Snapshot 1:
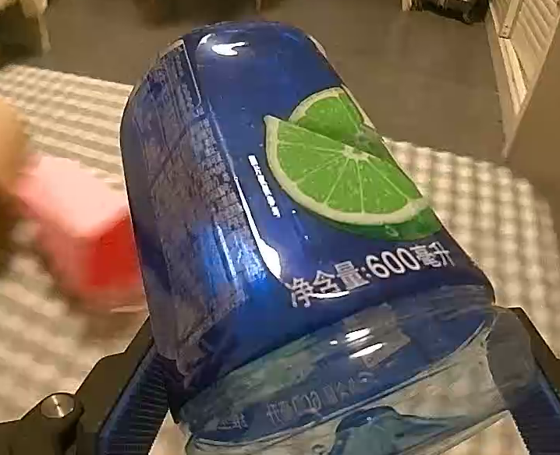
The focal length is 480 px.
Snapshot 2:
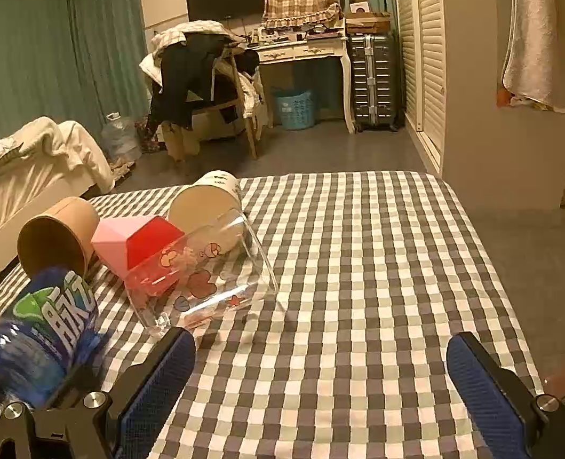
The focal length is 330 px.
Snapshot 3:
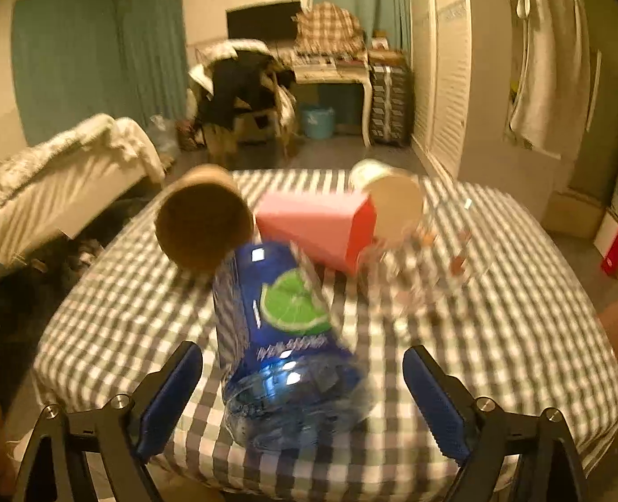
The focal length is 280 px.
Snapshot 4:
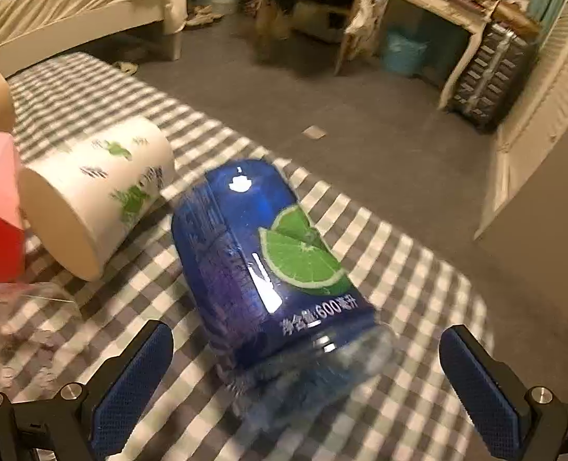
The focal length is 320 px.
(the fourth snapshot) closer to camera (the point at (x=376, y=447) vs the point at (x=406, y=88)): the point at (x=376, y=447)
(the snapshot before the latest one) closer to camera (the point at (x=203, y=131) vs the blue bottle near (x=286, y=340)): the blue bottle near (x=286, y=340)
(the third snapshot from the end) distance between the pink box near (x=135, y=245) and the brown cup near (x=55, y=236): 178 mm
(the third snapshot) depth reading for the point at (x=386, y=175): 240 mm
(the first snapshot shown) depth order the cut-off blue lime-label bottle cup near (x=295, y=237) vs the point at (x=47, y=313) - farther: the point at (x=47, y=313)
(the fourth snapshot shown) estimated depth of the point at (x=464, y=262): 981 mm
